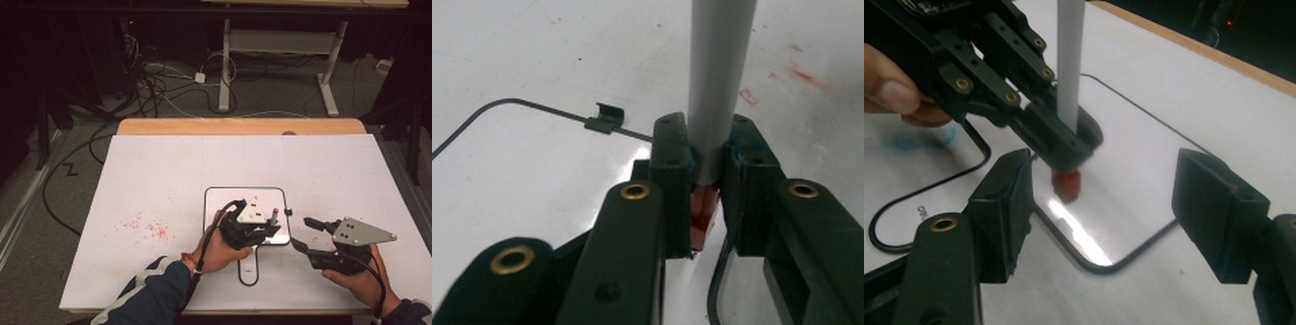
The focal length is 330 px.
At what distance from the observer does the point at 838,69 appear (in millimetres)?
216

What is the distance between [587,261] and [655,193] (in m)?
0.023

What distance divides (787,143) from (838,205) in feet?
0.399

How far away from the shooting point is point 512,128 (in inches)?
7.78

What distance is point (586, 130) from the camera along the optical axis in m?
0.192

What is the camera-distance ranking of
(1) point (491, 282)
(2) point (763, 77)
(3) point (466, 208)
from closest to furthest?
(1) point (491, 282), (3) point (466, 208), (2) point (763, 77)

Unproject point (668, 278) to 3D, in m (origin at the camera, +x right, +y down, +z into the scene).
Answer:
(0.009, 0.048, 0.138)

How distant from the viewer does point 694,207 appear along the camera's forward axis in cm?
10.4

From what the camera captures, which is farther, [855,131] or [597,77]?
[597,77]

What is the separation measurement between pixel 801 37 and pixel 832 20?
0.039 m

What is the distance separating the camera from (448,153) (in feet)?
0.623

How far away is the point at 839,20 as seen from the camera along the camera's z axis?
0.823ft

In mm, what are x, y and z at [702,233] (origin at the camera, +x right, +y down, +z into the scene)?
(18, 23, 106)

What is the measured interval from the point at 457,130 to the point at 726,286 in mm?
168

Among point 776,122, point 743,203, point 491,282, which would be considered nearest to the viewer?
point 491,282

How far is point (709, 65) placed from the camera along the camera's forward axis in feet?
0.244

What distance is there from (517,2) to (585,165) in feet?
0.643

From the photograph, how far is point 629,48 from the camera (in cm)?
24.4

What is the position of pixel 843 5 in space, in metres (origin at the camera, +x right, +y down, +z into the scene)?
(0.165, -0.133, 0.265)

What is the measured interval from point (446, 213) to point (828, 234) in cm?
16.7

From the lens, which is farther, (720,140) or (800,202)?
(720,140)

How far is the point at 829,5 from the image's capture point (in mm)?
266

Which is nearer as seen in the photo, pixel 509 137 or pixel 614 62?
pixel 509 137
